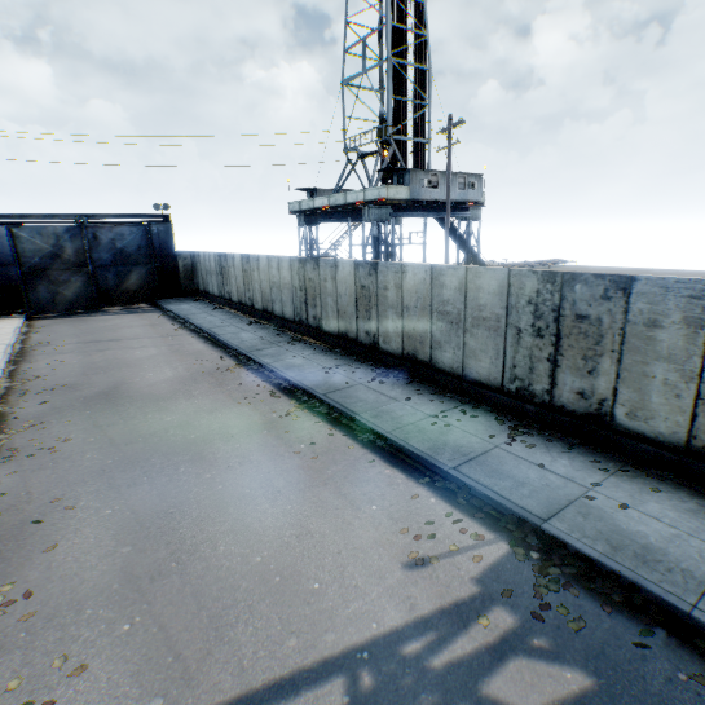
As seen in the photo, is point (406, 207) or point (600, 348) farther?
point (406, 207)

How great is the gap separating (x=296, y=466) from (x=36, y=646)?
4475 millimetres

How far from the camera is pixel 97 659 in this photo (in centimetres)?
471

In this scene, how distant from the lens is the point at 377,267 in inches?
515

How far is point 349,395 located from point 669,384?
7081 millimetres

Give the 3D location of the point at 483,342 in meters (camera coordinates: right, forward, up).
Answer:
(3.23, 10.18, 0.26)

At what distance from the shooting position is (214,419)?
35.1 ft

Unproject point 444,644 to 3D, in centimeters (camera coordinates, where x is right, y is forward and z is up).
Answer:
(103, 470, -329)

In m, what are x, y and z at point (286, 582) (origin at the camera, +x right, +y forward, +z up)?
(-0.89, 5.62, -3.09)

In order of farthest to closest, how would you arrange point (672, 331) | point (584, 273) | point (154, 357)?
point (154, 357) → point (584, 273) → point (672, 331)

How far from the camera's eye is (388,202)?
25031mm

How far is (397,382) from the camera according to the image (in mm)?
12313

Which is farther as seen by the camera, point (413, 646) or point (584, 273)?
point (584, 273)

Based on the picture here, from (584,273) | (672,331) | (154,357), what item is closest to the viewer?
(672,331)

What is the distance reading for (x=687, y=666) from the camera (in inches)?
171

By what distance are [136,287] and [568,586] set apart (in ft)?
105

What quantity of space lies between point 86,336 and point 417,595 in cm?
2104

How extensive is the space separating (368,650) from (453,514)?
269cm

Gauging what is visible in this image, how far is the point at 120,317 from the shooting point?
25.5 meters

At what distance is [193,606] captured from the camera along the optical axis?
17.5ft

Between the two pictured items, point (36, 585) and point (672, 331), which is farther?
point (672, 331)

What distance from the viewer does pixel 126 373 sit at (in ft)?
48.3

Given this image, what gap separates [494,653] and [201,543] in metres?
4.29
